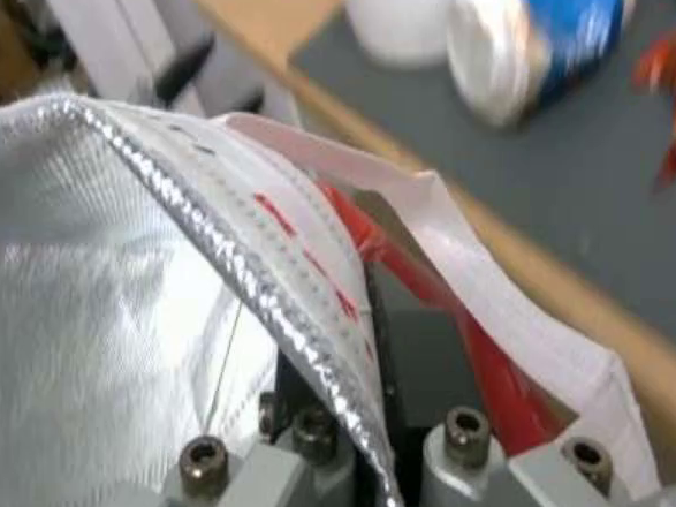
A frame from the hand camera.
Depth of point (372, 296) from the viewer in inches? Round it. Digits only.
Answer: 5
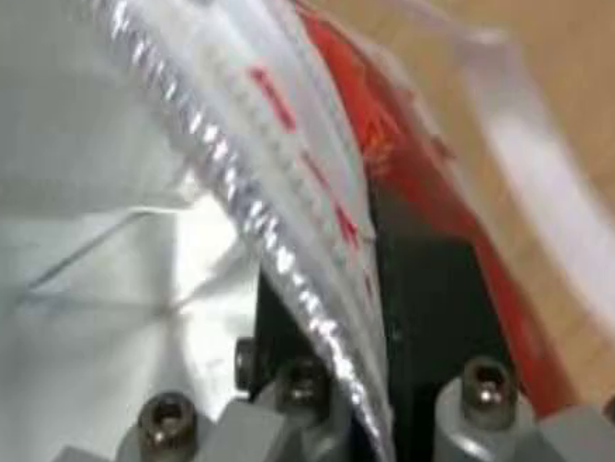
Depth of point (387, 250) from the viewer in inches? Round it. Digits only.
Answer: 5
